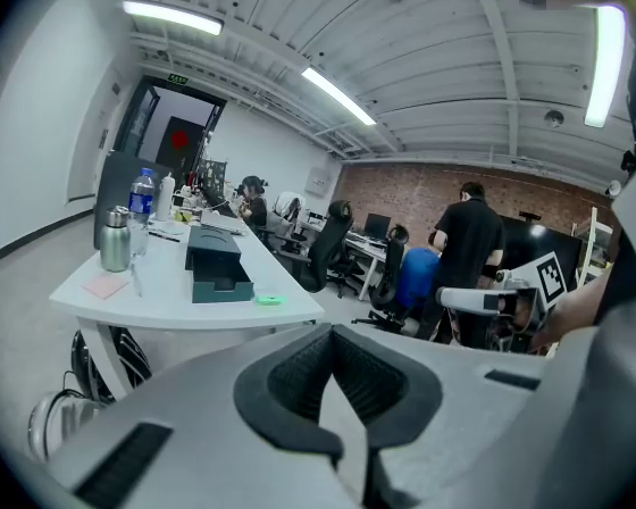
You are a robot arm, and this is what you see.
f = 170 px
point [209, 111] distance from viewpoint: 2.5 meters
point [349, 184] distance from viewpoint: 3.9 meters
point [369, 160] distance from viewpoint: 3.3 meters
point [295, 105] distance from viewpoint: 2.3 meters
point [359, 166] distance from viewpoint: 3.7 meters
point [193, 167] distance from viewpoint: 2.8 meters
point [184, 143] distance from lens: 2.6 meters
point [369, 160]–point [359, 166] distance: 0.5 meters
